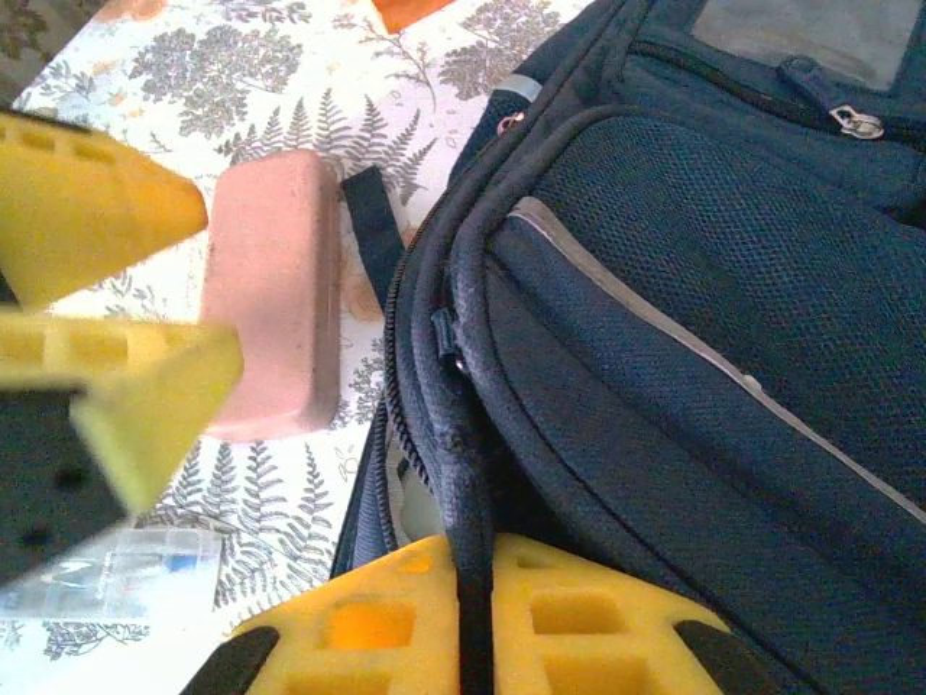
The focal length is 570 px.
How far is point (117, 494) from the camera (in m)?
0.110
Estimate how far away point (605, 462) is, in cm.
9.0
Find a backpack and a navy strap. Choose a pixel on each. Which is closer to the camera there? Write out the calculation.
Backpack: pixel (725, 257), depth: about 13.9 cm
Navy strap: pixel (365, 191), depth: about 33.0 cm
Depths: 13.9 < 33.0
Answer: backpack
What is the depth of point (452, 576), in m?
0.075
